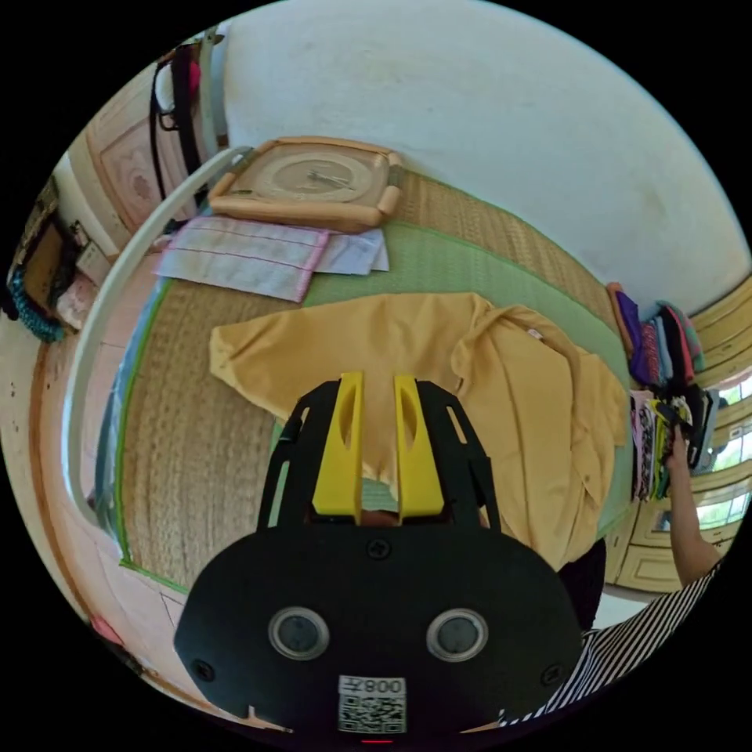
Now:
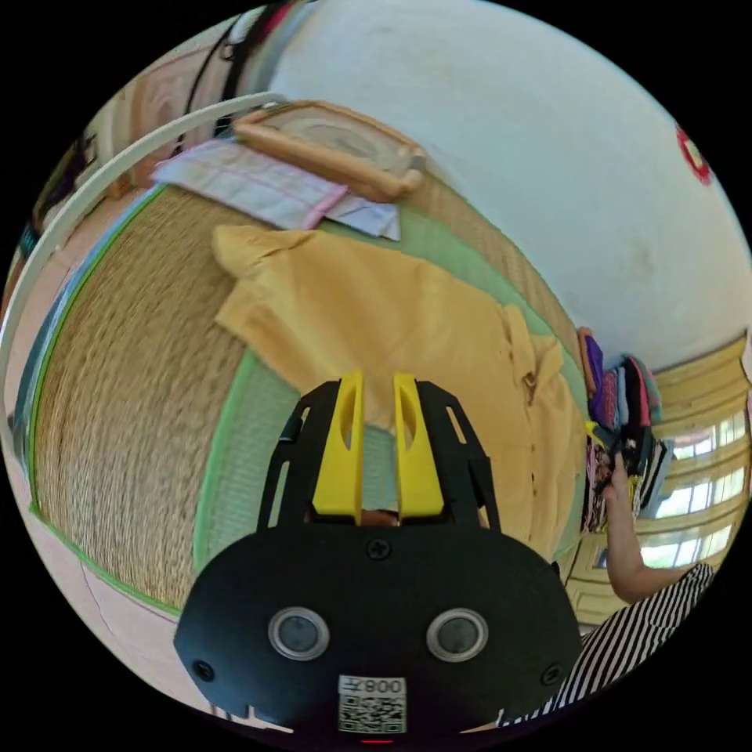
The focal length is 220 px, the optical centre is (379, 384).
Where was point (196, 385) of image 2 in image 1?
[246, 449]
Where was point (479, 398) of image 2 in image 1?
[493, 408]
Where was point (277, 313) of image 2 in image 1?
[294, 381]
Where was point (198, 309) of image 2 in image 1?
[233, 391]
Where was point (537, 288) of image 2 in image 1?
[554, 260]
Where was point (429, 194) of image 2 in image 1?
[416, 199]
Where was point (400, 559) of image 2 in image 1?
on the gripper
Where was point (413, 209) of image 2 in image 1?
[400, 225]
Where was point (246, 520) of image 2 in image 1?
hidden
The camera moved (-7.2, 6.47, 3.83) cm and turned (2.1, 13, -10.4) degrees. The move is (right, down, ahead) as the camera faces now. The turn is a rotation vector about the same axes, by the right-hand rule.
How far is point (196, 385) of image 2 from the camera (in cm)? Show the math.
Match in image 1: (246, 449)
Lens distortion: too large to triangulate
Depth ~ 19.7 cm
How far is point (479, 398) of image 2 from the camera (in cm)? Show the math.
Match in image 1: (493, 408)
Lens distortion: too large to triangulate
Depth ~ 38.3 cm
